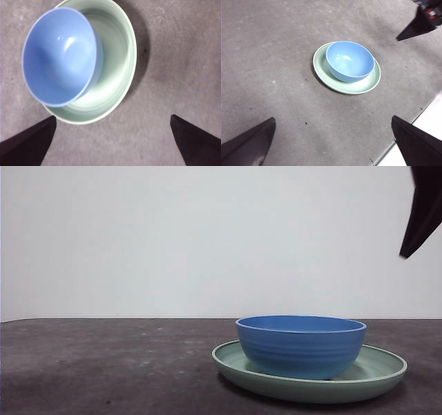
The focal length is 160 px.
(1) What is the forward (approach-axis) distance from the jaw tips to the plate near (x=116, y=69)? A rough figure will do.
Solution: About 13 cm.
